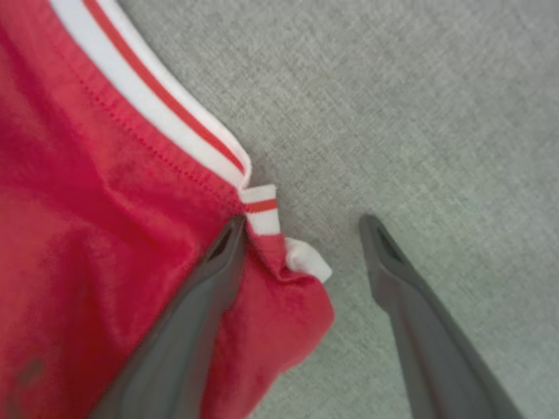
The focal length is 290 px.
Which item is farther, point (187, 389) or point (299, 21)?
point (299, 21)

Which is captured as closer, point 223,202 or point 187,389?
point 187,389

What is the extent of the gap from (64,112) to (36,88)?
0.011m

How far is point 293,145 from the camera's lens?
0.093m

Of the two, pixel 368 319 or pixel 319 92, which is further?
pixel 368 319

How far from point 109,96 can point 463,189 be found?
0.399 ft

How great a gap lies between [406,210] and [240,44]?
0.253 ft

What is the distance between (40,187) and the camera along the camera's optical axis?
3.75 inches

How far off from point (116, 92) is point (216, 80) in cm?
3.1

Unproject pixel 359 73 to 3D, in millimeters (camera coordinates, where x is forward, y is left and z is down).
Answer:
(88, -25, -44)

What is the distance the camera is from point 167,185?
0.096m

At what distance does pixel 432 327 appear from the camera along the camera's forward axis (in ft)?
0.203

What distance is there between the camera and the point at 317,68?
0.087 meters

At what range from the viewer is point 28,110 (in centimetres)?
9.0

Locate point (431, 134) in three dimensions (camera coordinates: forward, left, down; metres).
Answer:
(0.093, -0.052, -0.026)

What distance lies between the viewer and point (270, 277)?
10.3 cm

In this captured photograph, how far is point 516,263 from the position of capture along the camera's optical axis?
0.345 ft

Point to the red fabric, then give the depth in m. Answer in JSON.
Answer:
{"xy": [46, 233], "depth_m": 0.095}
